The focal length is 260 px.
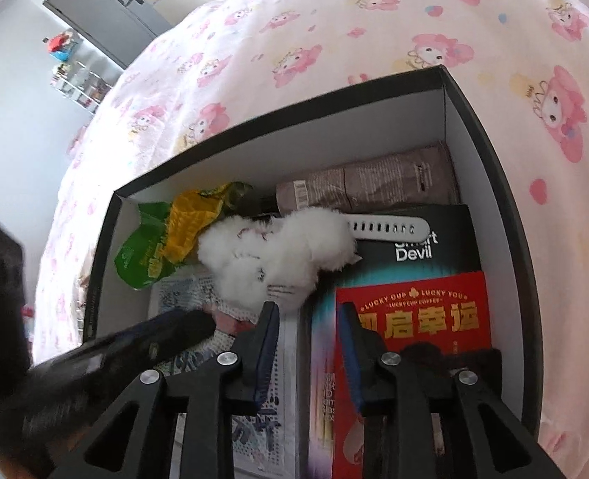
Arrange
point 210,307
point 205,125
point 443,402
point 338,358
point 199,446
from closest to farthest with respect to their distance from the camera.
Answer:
point 199,446, point 443,402, point 338,358, point 210,307, point 205,125

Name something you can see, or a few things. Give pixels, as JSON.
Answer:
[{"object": "box", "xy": [475, 156]}]

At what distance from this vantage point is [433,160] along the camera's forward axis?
0.145 metres

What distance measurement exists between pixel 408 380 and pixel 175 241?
0.571 ft

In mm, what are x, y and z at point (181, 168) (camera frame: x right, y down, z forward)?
(-81, -50, 170)

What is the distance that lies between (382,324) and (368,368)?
0.182 ft

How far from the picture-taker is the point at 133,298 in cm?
22.1

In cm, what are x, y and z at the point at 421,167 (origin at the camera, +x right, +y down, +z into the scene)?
(8.0, -4.6, 14.8)

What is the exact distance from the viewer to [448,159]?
14.3 centimetres

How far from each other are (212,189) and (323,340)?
13.0 centimetres

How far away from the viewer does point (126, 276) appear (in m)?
0.173

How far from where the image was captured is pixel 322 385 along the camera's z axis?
12.9 cm

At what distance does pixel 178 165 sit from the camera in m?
0.169

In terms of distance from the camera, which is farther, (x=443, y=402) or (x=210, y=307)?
(x=210, y=307)

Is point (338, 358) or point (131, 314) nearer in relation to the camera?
point (338, 358)

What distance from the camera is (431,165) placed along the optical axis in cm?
14.6

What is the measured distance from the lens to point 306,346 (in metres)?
0.145

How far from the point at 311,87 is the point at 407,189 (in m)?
0.160
